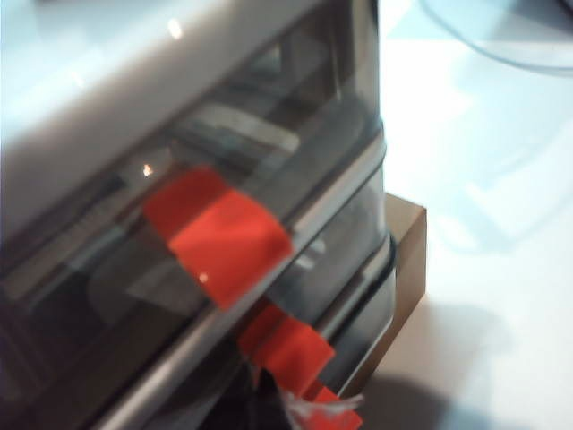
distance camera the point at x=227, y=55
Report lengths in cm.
That's 6.8 centimeters.
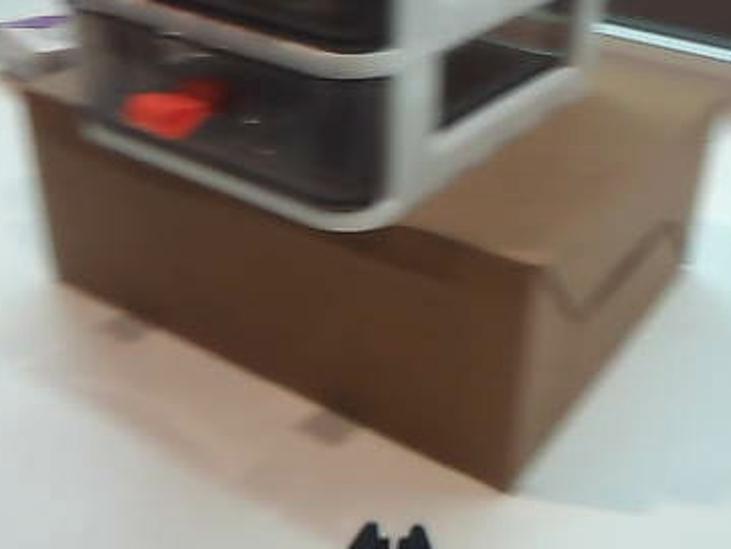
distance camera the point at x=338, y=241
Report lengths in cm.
That's 30.3 centimeters.
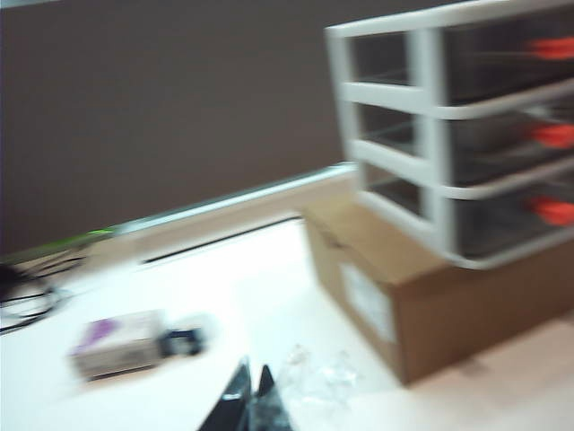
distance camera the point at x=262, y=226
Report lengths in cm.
That's 60.7 centimeters.
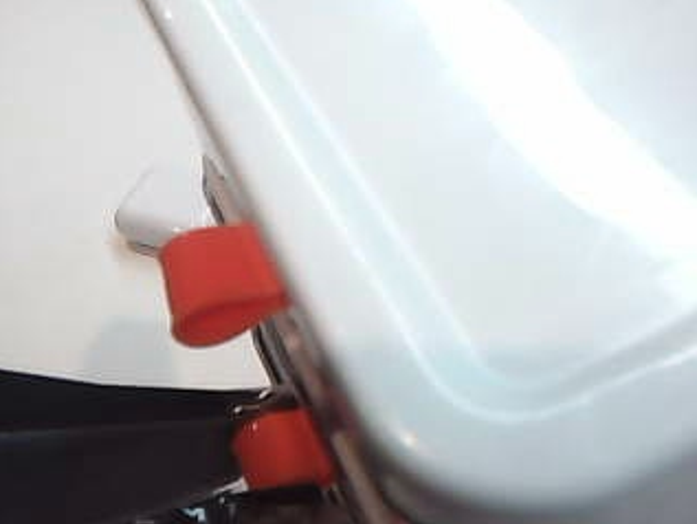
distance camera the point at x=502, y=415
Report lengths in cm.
That's 9.1 centimeters.
